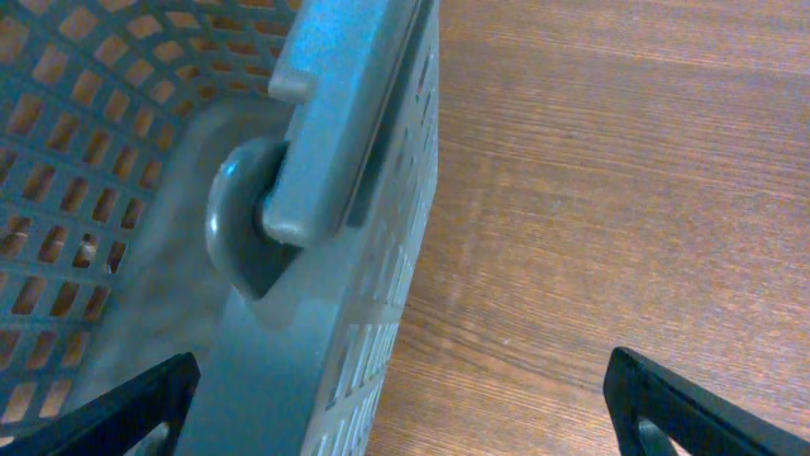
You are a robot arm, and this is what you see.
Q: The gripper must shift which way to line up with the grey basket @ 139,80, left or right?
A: Left
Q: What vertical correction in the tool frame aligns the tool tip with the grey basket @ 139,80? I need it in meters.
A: Up: 0.037 m
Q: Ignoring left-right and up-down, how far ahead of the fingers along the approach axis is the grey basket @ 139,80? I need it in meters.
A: 0.258 m
